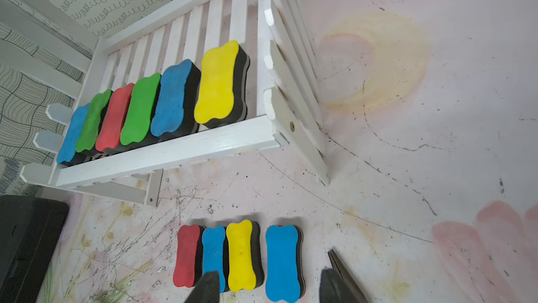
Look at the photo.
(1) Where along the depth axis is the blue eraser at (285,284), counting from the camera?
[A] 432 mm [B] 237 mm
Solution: [B]
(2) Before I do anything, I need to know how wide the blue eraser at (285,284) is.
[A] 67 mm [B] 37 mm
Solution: [B]
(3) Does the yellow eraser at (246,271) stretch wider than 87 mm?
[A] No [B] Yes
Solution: [A]
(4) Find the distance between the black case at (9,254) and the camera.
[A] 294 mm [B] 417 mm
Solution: [B]
